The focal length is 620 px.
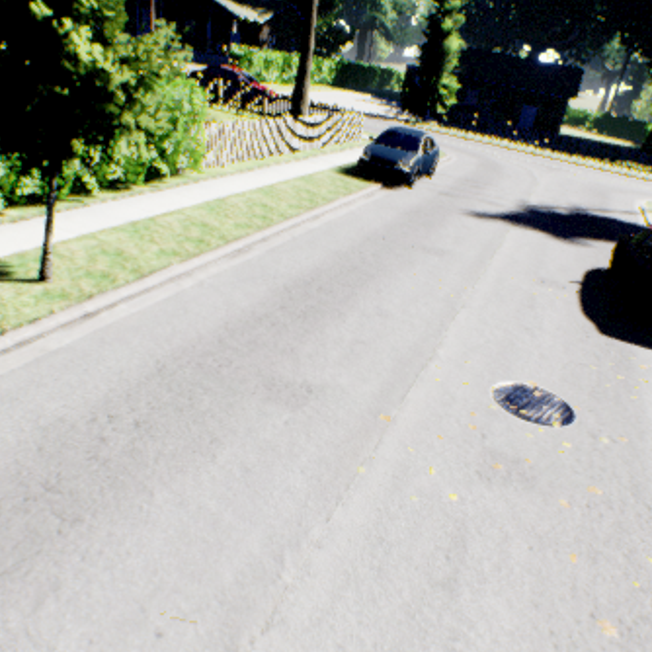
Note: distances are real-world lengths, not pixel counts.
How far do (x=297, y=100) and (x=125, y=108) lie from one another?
20359 millimetres

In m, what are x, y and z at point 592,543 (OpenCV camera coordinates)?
(2.60, 2.12, 5.82)

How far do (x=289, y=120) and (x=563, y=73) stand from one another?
41358 millimetres

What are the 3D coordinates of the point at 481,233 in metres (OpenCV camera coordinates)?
(4.27, -2.49, 17.11)

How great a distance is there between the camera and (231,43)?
6348cm

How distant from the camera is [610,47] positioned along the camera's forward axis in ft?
240

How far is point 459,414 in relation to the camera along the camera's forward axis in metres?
7.73

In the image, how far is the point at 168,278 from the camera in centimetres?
1026

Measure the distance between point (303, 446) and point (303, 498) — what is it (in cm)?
86

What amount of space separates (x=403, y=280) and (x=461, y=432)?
538 cm

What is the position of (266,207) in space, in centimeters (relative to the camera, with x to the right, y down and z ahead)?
(-139, -277, 1522)

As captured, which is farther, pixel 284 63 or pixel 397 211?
pixel 284 63

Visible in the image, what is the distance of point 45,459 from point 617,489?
5.95 meters

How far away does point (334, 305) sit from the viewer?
34.3ft

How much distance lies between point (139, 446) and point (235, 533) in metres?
1.52

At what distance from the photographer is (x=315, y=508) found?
569 cm

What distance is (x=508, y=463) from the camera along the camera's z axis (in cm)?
688

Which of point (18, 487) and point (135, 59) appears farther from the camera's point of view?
point (135, 59)

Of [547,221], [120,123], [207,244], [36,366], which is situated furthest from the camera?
[547,221]

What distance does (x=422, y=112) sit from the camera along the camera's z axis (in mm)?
43997

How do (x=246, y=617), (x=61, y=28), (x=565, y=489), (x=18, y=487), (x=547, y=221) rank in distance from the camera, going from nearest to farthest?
1. (x=246, y=617)
2. (x=18, y=487)
3. (x=565, y=489)
4. (x=61, y=28)
5. (x=547, y=221)

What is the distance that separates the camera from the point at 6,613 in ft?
13.9

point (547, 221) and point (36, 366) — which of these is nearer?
point (36, 366)
